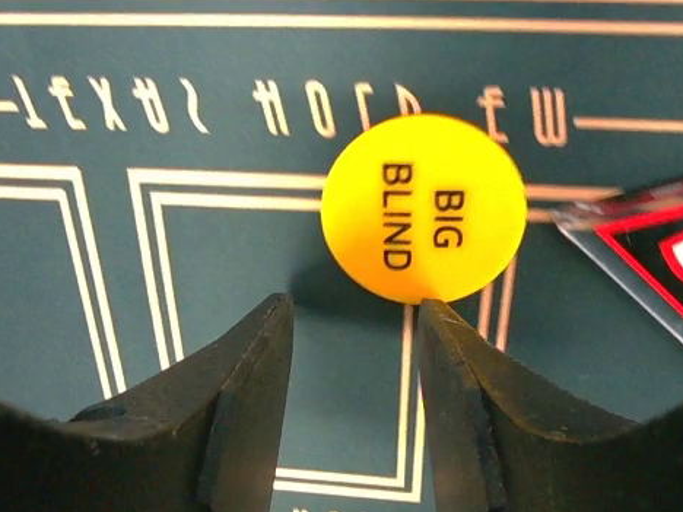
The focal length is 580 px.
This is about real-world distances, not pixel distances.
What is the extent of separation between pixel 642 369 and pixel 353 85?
0.107 metres

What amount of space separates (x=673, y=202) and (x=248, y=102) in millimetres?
100

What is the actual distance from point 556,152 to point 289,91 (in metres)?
0.063

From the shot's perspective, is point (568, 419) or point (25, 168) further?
point (25, 168)

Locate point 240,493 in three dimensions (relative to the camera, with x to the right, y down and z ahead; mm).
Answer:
(-15, 35, 86)

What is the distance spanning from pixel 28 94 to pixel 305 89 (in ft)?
0.227

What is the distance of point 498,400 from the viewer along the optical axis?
3.10 inches

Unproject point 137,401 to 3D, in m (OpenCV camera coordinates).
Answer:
(-0.027, 0.020, 0.079)

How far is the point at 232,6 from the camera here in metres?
0.125

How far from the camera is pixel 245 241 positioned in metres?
0.151

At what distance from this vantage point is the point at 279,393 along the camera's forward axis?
0.123 metres

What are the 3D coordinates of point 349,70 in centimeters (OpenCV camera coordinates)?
(0.2, -4.2, 12.7)

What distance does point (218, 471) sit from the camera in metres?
0.072

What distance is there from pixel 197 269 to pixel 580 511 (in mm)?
125

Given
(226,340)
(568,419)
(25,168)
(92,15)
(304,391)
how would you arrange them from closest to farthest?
(568,419)
(226,340)
(92,15)
(25,168)
(304,391)

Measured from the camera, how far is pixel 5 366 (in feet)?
0.603

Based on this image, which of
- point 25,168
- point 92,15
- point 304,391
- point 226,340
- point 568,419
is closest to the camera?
point 568,419

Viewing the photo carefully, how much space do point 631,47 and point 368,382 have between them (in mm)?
109

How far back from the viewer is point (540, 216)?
0.136 meters

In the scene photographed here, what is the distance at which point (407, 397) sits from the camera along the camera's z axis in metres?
0.167

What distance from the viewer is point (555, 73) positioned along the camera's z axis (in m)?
0.121

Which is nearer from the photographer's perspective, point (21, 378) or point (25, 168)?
point (25, 168)

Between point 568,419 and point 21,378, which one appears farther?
point 21,378
